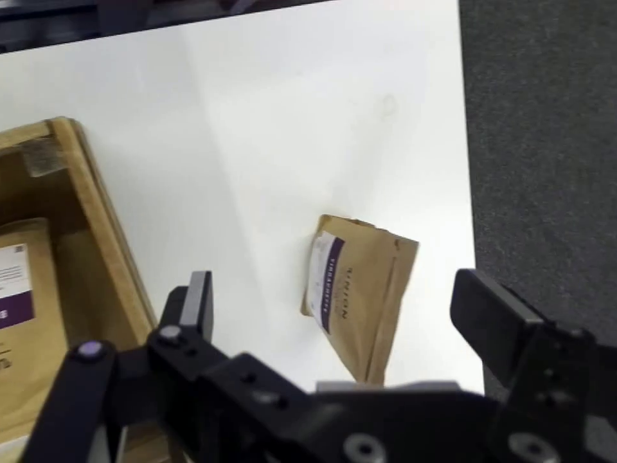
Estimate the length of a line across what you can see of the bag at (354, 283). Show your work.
True span ≈ 12.2 cm
Opposite edges: (337, 353), (370, 224)
Span in the image = sqrt((370 - 337)^2 + (353 - 224)^2) = 133 px
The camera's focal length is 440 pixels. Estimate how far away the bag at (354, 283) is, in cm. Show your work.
Distance = focal length * true span / span in the image = 440 * 12.2 / 133 = 40.4 cm
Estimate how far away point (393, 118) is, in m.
0.502
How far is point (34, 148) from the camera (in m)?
0.280
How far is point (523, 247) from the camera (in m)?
1.550
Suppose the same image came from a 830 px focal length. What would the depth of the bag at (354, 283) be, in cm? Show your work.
Distance = focal length * true span / span in the image = 830 * 12.2 / 133 = 76.1 cm
